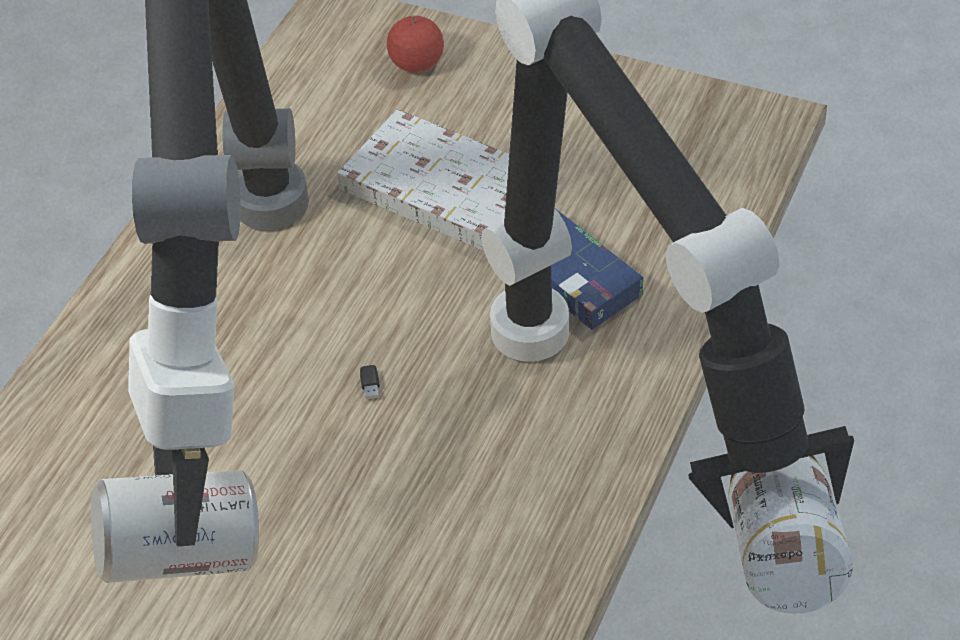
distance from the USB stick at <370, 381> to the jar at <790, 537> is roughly 48cm
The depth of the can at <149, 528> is 131cm.
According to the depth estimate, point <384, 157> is 189cm from the camera.
